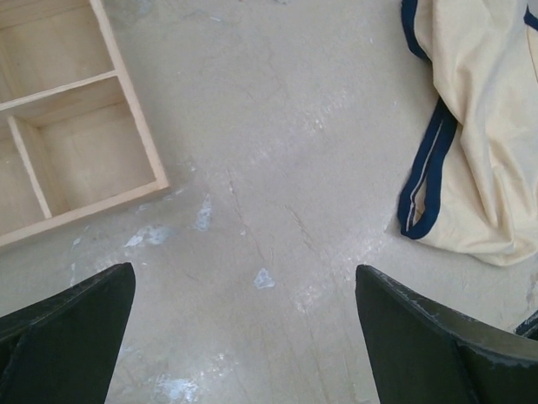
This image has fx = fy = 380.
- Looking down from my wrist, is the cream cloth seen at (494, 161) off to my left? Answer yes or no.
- no
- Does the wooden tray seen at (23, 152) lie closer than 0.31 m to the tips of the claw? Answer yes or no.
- yes
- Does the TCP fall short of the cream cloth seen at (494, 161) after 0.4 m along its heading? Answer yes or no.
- no
